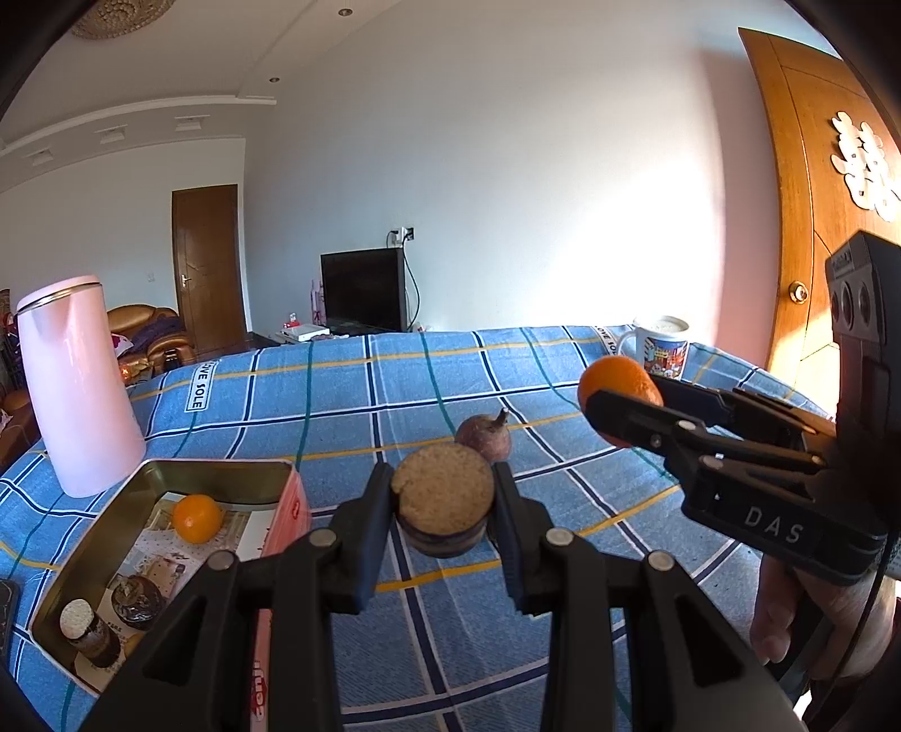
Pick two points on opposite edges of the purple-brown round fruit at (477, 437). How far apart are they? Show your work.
Physical size ≈ 4.5 cm
Edge pixels: (455, 440), (510, 433)
Size in the image = √((510 − 455)² + (440 − 433)²) = 55 px
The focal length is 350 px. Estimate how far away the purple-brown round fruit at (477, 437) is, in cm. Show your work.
Depth = focal length × physical size ÷ size in the image = 350 × 4.5 ÷ 55 = 28.6 cm
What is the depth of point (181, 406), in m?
0.353
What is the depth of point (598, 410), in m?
0.136
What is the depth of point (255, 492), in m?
0.229
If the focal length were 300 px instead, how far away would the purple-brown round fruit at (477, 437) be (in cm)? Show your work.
Depth = focal length × physical size ÷ size in the image = 300 × 4.5 ÷ 55 = 24.5 cm
